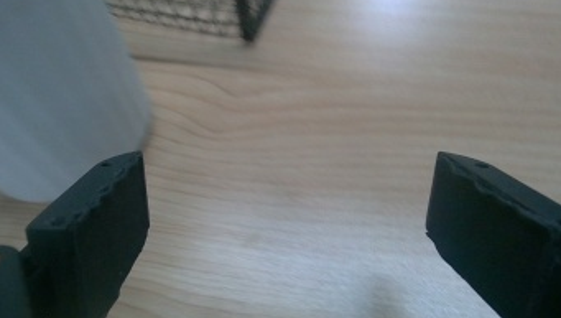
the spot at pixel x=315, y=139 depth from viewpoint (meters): 0.171
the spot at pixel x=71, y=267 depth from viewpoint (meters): 0.059
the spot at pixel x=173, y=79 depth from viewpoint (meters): 0.198
